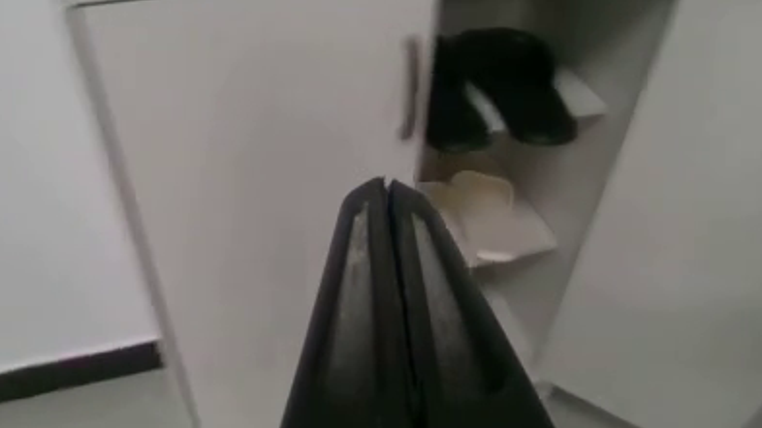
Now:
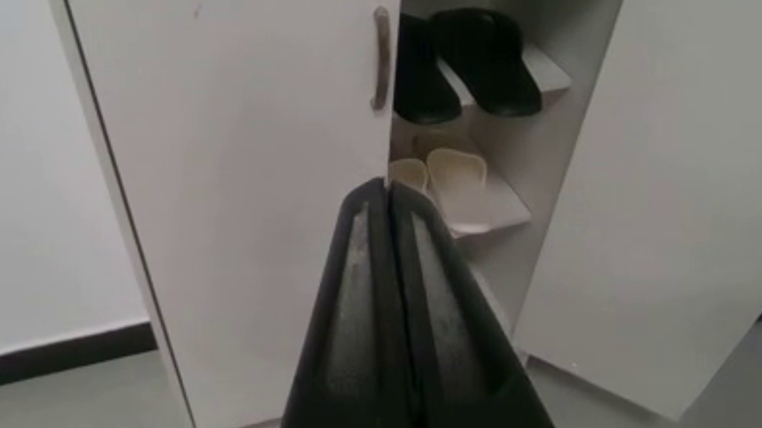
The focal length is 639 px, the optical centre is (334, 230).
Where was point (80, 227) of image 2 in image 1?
[91, 245]
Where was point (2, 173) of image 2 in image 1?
[13, 189]
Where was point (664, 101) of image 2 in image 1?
[707, 133]
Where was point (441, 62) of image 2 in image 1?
[469, 86]
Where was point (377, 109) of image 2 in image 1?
[404, 138]
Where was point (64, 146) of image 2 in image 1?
[77, 163]
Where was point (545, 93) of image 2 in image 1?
[578, 120]
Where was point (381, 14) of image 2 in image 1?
[411, 41]
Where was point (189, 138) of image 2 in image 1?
[206, 167]
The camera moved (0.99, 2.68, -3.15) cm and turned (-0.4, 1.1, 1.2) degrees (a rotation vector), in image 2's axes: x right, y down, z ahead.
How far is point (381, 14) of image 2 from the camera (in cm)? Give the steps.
Match in image 1: (411, 41)
Lens distortion: small
Corrected for the turn = (411, 41) rotated by (0.4, -1.1, -1.2) degrees = (395, 35)
Shift in y = 35 - 14 = 21 px
Pixels from centre = 35 - 230 = -195 px
Depth = (focal length * move down - pixels from centre * move ahead) / shift = (639 * 2.68 - (-195) * (-3.15)) / 21 = (1712.52 - 614.25) / 21 = 1098.27 / 21 = 52.3 cm
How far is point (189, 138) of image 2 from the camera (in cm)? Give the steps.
Match in image 1: (206, 167)
Lens distortion: small
Corrected for the turn = (206, 167) rotated by (0.4, -1.1, -1.2) degrees = (192, 165)
Shift in y = 165 - 138 = 27 px
Pixels from centre = 165 - 230 = -65 px
Depth = (focal length * move down - pixels from centre * move ahead) / shift = (639 * 2.68 - (-65) * (-3.15)) / 27 = (1712.52 - 204.75) / 27 = 1507.77 / 27 = 55.8 cm
